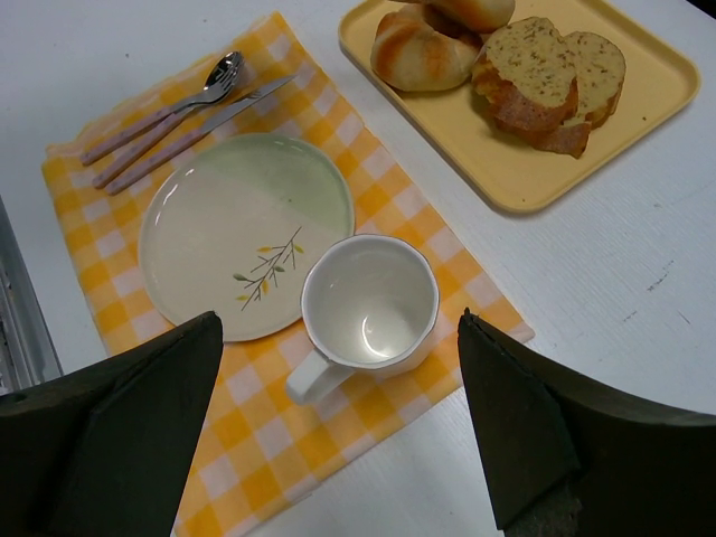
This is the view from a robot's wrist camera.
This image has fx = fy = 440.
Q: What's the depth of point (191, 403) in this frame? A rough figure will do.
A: It's roughly 0.12 m from the lens.
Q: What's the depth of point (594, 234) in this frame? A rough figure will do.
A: It's roughly 0.36 m from the lens.
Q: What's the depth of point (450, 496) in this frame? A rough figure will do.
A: It's roughly 0.32 m from the lens.
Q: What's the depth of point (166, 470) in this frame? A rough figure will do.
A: It's roughly 0.10 m from the lens.
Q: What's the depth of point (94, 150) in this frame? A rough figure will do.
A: It's roughly 0.48 m from the lens.
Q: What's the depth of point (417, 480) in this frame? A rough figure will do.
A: It's roughly 0.32 m from the lens.
